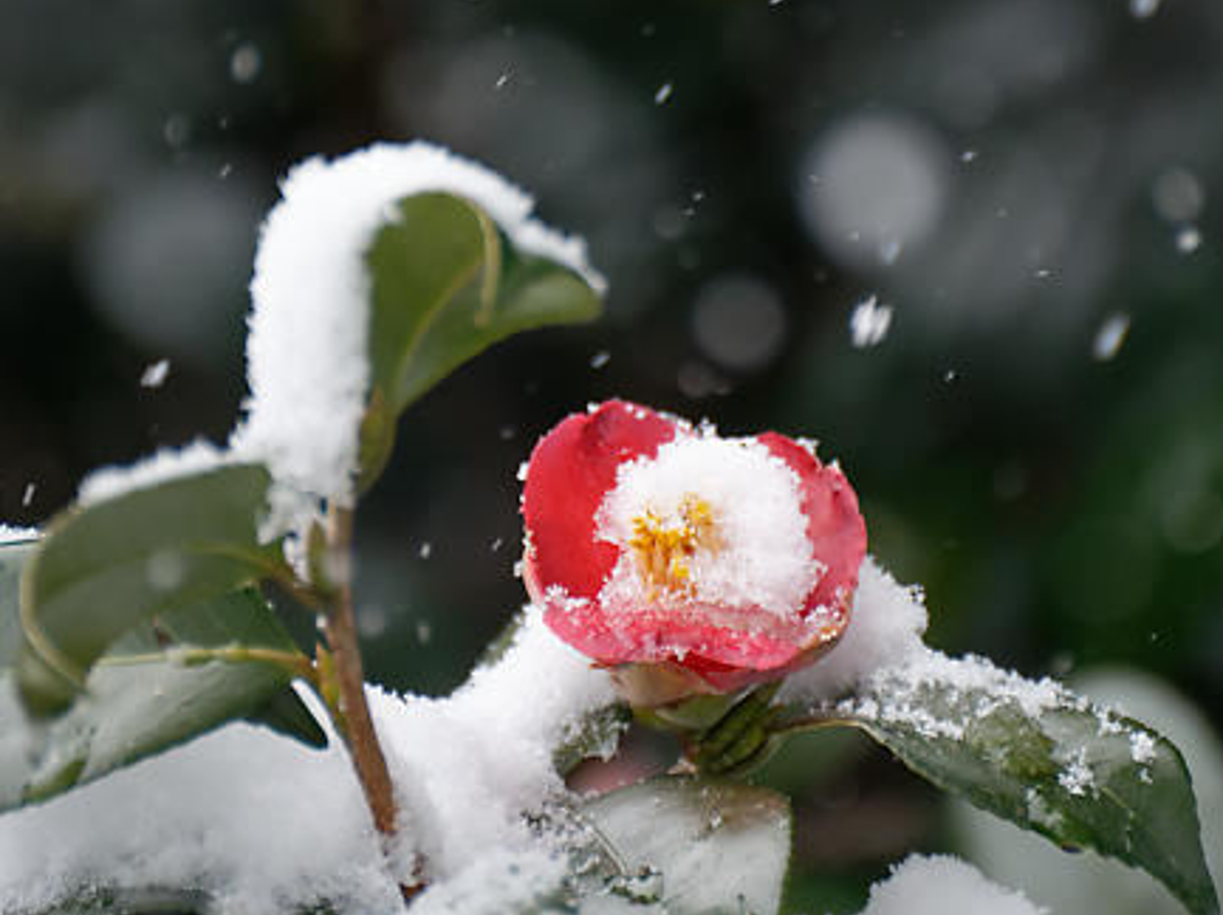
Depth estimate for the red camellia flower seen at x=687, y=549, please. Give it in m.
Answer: Roughly 0.538 m.
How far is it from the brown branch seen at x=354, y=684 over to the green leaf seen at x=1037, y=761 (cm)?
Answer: Just about 10.4 cm.
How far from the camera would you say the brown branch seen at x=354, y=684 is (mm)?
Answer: Close to 466 mm.
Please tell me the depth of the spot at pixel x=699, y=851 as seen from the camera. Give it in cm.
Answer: Its depth is about 47.6 cm.
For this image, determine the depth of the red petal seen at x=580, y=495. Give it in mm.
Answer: I'd say 549 mm.
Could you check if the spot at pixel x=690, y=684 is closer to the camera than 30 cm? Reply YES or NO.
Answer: NO
